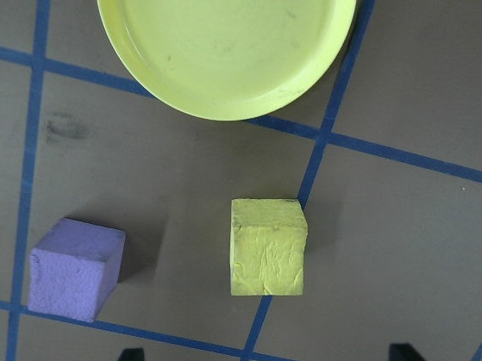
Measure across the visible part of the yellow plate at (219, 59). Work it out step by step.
Real size ≈ 15.6 cm
Edges: (122, 60), (332, 60)
Size in pixels = 332 - 122 = 210 px
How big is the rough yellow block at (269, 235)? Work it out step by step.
Real size ≈ 8.1 cm
Edges: (269, 199), (269, 294)
Size in pixels = 294 - 199 = 95 px
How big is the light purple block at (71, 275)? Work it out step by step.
Real size ≈ 8.1 cm
Edges: (64, 316), (82, 222)
Size in pixels = sqrt((82 - 64)^2 + (316 - 222)^2) = 96 px
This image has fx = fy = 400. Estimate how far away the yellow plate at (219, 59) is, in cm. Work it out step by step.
Depth = focal length * real size / size in pixels = 400 * 15.6 / 210 = 29.7 cm
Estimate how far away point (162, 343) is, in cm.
41.0
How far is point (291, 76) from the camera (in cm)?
31.1
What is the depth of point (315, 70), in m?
0.303
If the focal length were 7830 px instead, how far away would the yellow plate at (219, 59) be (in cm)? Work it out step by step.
Depth = focal length * real size / size in pixels = 7830 * 15.6 / 210 = 581.7 cm
